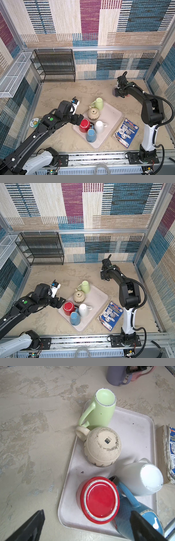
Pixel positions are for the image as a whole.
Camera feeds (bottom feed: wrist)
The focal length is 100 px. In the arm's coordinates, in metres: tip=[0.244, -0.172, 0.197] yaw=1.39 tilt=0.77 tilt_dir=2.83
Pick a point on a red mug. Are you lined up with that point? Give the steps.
Red mug: at (99, 499)
Going straight down, the gripper lands at: (79, 494)
Error right in the image ≈ 0.038 m
Error up in the image ≈ -0.008 m
Image right, in the arm's axes = (cos(yaw), sin(yaw)) = (cos(1.39), sin(1.39)) = (0.180, 0.984)
Image up, in the arm's axes = (-sin(yaw), cos(yaw)) = (-0.984, 0.180)
Move = error right · image right + error up · image up = 0.038 · (0.180, 0.984) + (-0.008) · (-0.984, 0.180) = (0.015, 0.036) m
Goal = tip + move = (0.244, -0.172) + (0.015, 0.036) = (0.259, -0.136) m
Length of the move = √(0.015² + 0.036²) = 0.039 m
Lined up (within 0.02 m)? 0.039 ≥ 0.02, so no
